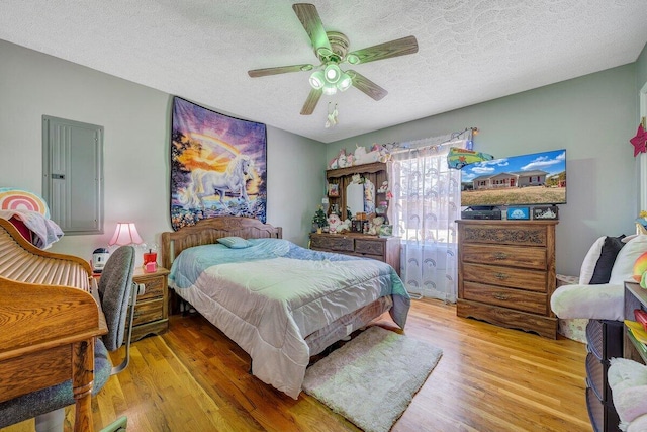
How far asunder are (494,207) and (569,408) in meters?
1.95

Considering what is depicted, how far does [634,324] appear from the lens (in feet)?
3.33

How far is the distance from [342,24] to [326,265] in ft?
6.80

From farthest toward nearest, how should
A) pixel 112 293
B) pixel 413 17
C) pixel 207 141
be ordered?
pixel 207 141 → pixel 413 17 → pixel 112 293

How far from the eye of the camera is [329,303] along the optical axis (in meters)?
1.95

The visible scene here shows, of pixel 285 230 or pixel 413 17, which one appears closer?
pixel 413 17

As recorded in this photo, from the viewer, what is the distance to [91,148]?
8.25 ft

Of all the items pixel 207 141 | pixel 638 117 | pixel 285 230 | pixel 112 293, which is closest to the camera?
pixel 112 293

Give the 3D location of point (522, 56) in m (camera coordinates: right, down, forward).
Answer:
(1.76, -1.41, 2.22)

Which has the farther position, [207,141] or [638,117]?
[207,141]

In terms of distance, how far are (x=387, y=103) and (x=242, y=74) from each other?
176 centimetres

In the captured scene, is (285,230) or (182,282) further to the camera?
(285,230)

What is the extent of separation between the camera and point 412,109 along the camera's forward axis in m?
3.36

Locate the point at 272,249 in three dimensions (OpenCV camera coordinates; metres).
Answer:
(-0.69, 0.45, 3.37)

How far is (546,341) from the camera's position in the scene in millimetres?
2387

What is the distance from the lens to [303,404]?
1630 mm

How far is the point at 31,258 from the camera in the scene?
49.4 inches

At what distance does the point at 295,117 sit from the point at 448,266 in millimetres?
3018

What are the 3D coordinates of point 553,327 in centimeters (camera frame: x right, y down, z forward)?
(221, 107, 240)

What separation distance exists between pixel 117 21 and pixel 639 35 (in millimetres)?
4017

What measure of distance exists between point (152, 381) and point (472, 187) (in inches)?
139

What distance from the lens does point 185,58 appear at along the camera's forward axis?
7.45 ft

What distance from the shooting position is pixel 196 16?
1791 millimetres
